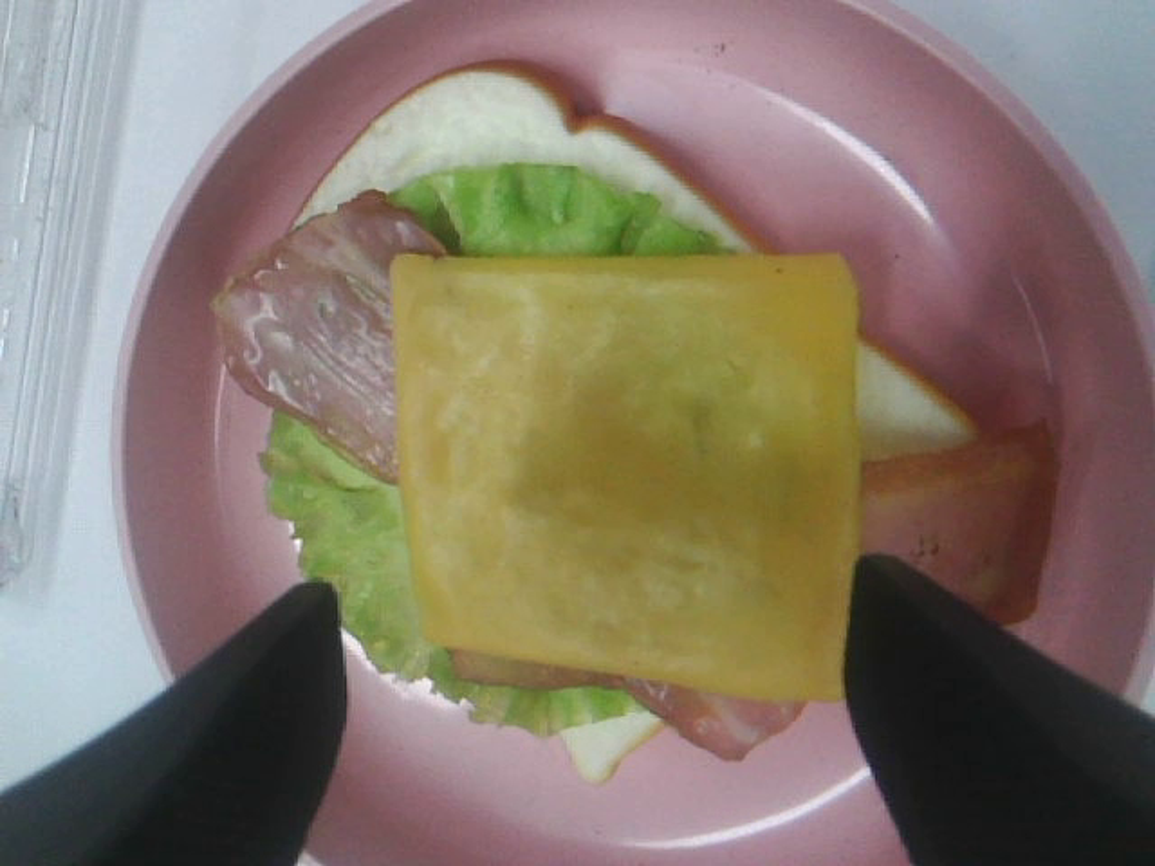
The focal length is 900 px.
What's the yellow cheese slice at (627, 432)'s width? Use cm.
Something like 8 centimeters.
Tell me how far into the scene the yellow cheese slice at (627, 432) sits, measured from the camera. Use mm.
Depth: 159 millimeters.
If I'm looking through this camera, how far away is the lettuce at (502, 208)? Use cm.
17 centimeters.
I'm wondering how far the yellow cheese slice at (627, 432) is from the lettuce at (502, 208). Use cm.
I get 5 centimeters.
